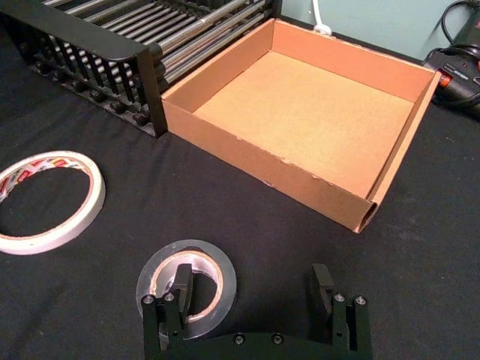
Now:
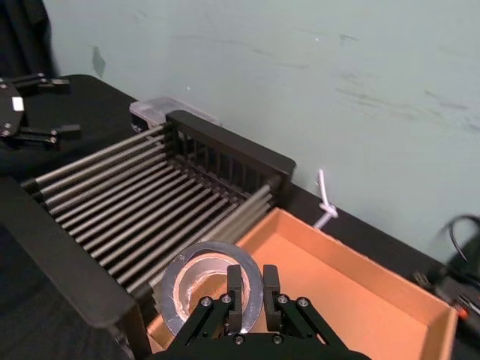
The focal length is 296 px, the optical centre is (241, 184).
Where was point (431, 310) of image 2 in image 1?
[418, 84]
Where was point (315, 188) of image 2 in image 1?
[308, 17]
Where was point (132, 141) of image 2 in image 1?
out of view
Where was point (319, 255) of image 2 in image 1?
[315, 61]
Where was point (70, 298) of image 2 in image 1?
[85, 48]
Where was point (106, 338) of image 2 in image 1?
[124, 126]
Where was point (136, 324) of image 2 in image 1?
[151, 77]
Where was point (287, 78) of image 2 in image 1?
out of view
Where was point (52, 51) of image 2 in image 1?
out of view
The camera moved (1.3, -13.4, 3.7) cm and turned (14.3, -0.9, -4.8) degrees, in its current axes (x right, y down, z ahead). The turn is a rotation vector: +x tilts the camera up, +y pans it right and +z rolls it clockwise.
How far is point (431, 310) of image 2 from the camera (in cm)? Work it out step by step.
Same point in image 1: (418, 84)
Lens distortion: small
With the camera's turn undone = (418, 84) rotated by (-14.3, 0.9, 4.8) degrees = (421, 175)
Parallax in y = 175 - 310 = -135 px
Pixels from centre = 175 - 184 = -9 px
Depth = (focal length * move down - pixels from centre * move ahead) / parallax = (296 * (-13.4) - (-9) * 3.7) / (-135) = (-3966.4 - (-33.3)) / (-135) = -3933.1 / (-135) = 29.1 cm
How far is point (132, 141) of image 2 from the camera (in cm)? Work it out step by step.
Same point in image 1: out of view, so can't triangulate
Depth ≈ 39.5 cm
